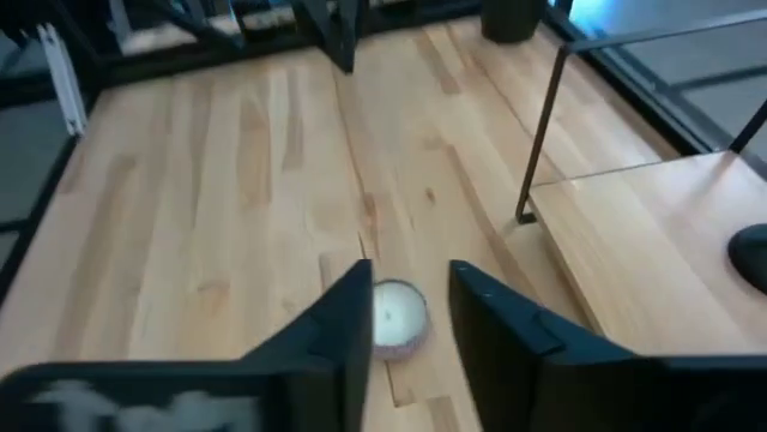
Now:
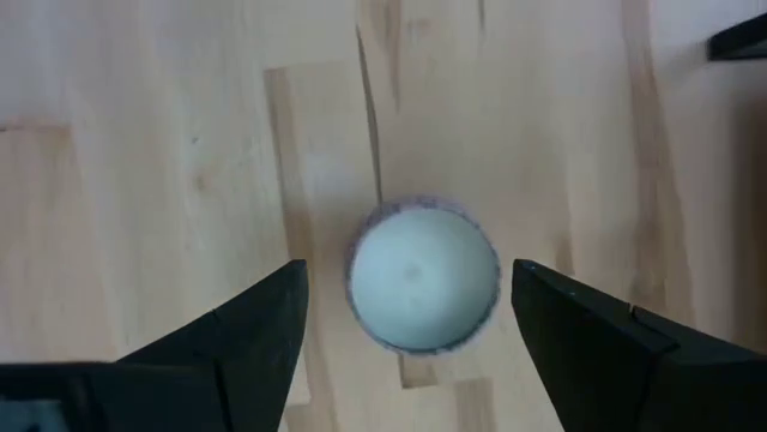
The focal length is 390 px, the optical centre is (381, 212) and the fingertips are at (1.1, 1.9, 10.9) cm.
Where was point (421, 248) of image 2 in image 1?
[391, 303]
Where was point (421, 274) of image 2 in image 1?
[391, 316]
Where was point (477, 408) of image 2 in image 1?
[446, 420]
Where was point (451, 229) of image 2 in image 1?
[403, 292]
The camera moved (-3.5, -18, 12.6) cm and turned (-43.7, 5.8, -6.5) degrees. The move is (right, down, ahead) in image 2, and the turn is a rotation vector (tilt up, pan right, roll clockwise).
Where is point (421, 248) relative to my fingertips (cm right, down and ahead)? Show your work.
Same point in image 1: (391, 303)
Lens distortion: small
Corrected for the turn = (391, 303) rotated by (43.7, -5.8, 6.5) degrees = (356, -20)
Disparity in y = -20 - 248 = -268 px
Pixels from centre = -20 - 212 = -232 px
Depth = (focal length × move down - pixels from centre × move ahead) / disparity = (390 × (-18) - (-232) × 12.6) / (-268) = (-7020 - (-2923.2)) / (-268) = -4096.8 / (-268) = 15.3 cm
Right of the camera = (x - centre x) × depth / focal length = (421 - 381) × 15.3 / 390 = 1.6 cm
Down from the camera = (y - centre y) × depth / focal length = (248 - 212) × 15.3 / 390 = 1.4 cm
From the fingertips = (right, down, depth) - fingertips = (1.6, 1.4, 15.3) - (1.1, 1.9, 10.9) = (0.5, -0.5, 4.4) cm
Between the fingers? no
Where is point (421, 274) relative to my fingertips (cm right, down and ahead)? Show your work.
Same point in image 1: (391, 316)
Lens distortion: small
Corrected for the turn = (391, 316) rotated by (43.7, -5.8, 6.5) degrees = (354, -4)
Disparity in y = -4 - 274 = -278 px
Pixels from centre = -4 - 212 = -216 px
Depth = (focal length × move down - pixels from centre × move ahead) / disparity = (390 × (-18) - (-216) × 12.6) / (-278) = (-7020 - (-2721.6)) / (-278) = -4298.4 / (-278) = 15.5 cm
Right of the camera = (x - centre x) × depth / focal length = (421 - 381) × 15.5 / 390 = 1.6 cm
Down from the camera = (y - centre y) × depth / focal length = (274 - 212) × 15.5 / 390 = 2.5 cm
From the fingertips = (right, down, depth) - fingertips = (1.6, 2.5, 15.5) - (1.1, 1.9, 10.9) = (0.5, 0.6, 4.6) cm
Between the fingers? no
